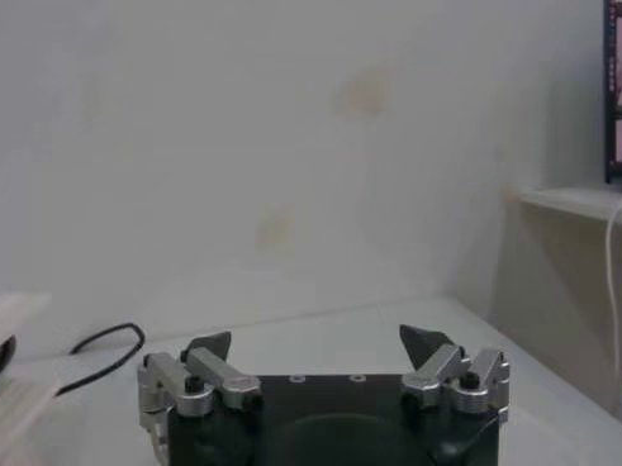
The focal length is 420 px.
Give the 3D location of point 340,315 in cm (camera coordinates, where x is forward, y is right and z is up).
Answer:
(64.3, 4.4, -12.8)

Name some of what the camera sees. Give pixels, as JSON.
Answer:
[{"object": "black cable", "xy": [122, 362]}]

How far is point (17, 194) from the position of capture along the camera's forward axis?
54.7cm

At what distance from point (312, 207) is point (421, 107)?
0.216m

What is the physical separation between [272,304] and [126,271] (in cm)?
21.9

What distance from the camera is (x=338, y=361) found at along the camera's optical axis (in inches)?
20.34

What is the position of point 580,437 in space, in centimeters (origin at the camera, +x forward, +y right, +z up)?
(36.3, 23.5, -17.8)

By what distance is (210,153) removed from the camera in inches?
22.63

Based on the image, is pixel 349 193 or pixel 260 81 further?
pixel 349 193

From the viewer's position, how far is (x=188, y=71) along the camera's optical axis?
0.547m

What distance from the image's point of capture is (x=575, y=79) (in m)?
0.654

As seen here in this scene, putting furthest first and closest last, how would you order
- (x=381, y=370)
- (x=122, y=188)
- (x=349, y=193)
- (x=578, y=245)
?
(x=578, y=245), (x=349, y=193), (x=122, y=188), (x=381, y=370)

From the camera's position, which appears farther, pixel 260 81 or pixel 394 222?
pixel 394 222

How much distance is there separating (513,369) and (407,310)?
0.638 feet

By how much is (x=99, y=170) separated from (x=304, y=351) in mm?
367

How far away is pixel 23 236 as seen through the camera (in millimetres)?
558

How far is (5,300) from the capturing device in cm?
25.7

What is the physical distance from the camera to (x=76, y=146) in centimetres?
54.3
